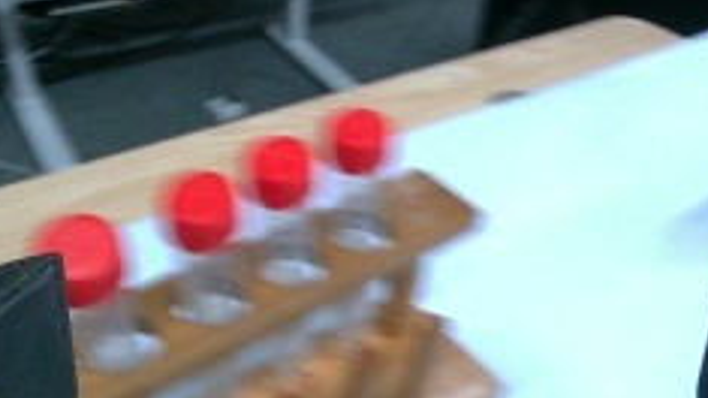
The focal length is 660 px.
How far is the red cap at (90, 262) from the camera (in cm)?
17.2
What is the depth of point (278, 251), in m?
0.200
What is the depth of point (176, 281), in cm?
20.3
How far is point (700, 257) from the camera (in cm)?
36.4
